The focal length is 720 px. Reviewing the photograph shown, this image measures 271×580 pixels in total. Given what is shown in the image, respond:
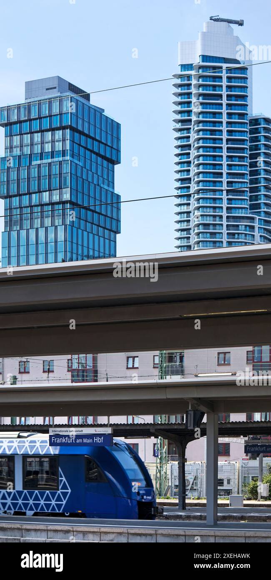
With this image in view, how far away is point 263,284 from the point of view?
1162 centimetres

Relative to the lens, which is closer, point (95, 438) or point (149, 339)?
point (149, 339)

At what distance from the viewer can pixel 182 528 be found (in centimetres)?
1655

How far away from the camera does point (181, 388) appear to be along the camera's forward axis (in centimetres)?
2205

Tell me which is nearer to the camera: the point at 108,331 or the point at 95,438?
the point at 108,331

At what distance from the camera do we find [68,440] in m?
22.8

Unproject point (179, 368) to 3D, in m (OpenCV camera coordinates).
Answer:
(2.19, 3.90, 36.00)

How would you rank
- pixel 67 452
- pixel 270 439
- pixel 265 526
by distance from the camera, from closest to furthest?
pixel 265 526, pixel 67 452, pixel 270 439

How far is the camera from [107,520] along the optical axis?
20719mm

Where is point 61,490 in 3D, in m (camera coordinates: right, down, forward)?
(-2.40, 6.45, 23.23)

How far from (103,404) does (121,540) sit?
11162mm

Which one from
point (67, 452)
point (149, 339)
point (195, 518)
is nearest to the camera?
point (149, 339)

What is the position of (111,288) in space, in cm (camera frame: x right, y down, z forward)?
(-41, -3, 1270)

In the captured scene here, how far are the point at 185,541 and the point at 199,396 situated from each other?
20.6 ft

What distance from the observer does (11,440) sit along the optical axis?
961 inches

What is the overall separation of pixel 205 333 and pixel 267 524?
854 centimetres

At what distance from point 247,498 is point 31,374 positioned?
852 inches

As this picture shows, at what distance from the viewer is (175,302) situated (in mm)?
13852

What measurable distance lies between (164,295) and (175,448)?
171ft

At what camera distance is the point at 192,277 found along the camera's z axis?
12.2m

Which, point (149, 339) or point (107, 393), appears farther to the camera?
point (107, 393)

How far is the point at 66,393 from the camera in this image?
24625 mm

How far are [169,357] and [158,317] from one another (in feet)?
98.3
